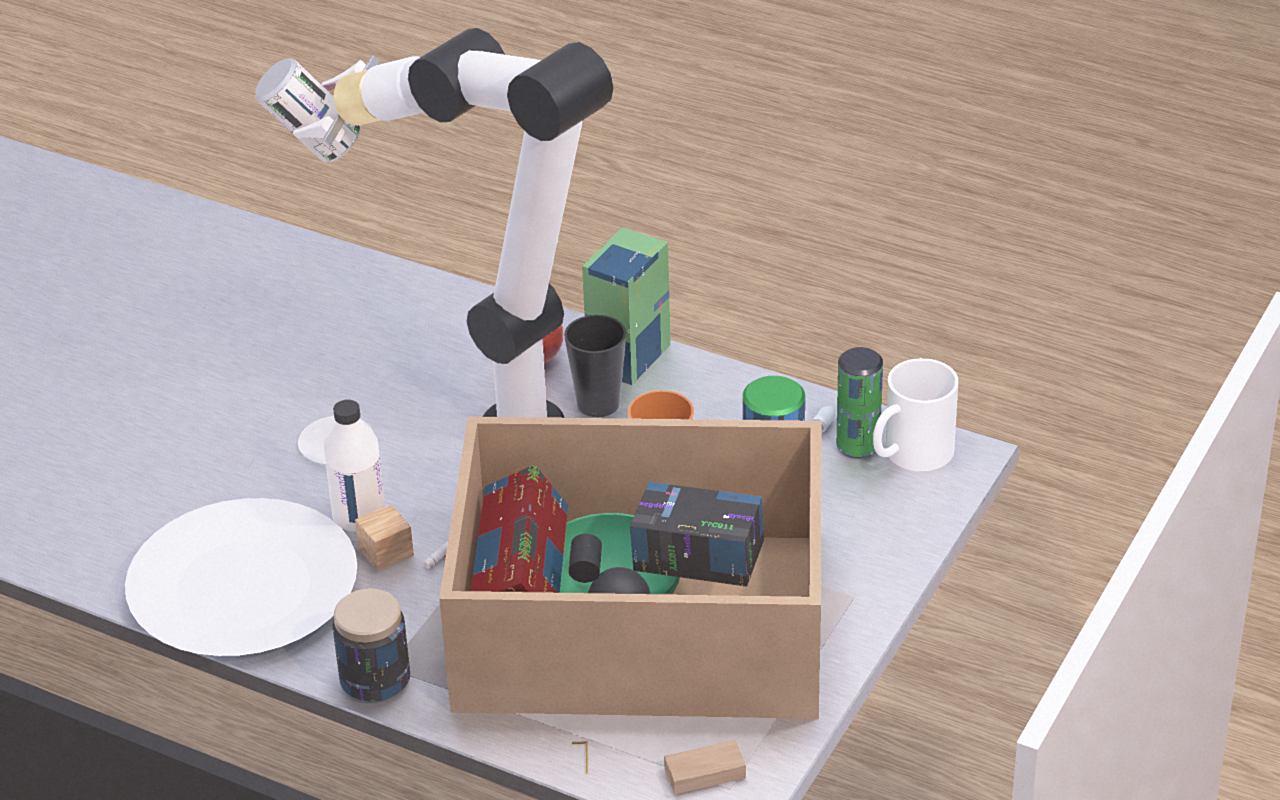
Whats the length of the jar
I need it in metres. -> 0.12 metres.
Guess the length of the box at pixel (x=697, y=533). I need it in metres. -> 0.15 metres.
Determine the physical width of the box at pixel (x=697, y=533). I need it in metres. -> 0.10 metres.
